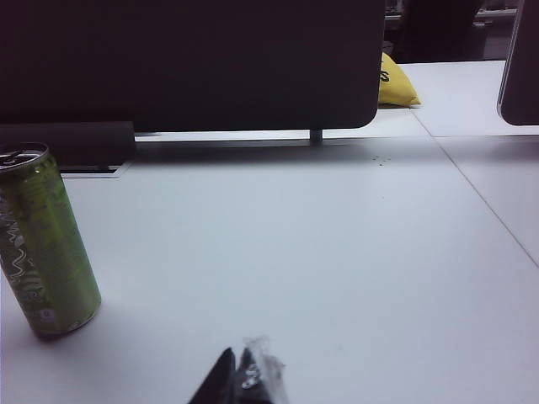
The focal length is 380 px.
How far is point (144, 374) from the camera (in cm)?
27.3
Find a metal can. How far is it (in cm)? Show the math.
Location: (44, 258)
Edges: (6, 145), (67, 331)
Size in pixels = √((67 − 6)² + (331 − 145)²) = 196 px
Actual size ≈ 15.0 cm
Distance = focal length × actual size / size in pixels = 380 × 15.0 / 196 = 29.1 cm
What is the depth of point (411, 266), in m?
0.367
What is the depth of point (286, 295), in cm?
33.9
